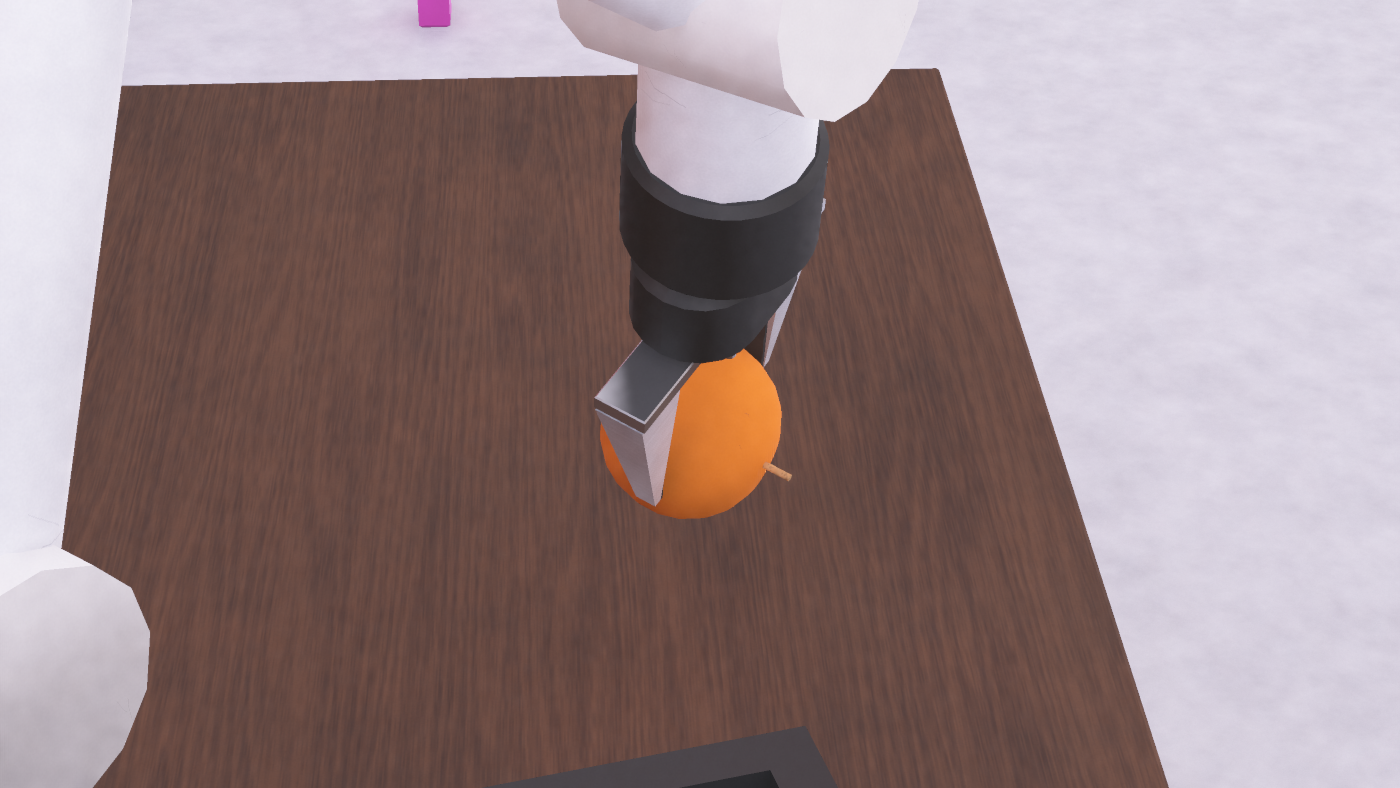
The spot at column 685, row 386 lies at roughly 854 mm from the camera.
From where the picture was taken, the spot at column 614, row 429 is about 806 mm away.
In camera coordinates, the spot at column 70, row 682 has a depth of 606 mm.
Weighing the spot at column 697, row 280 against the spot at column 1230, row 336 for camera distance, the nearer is the spot at column 697, row 280.
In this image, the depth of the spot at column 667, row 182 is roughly 749 mm.
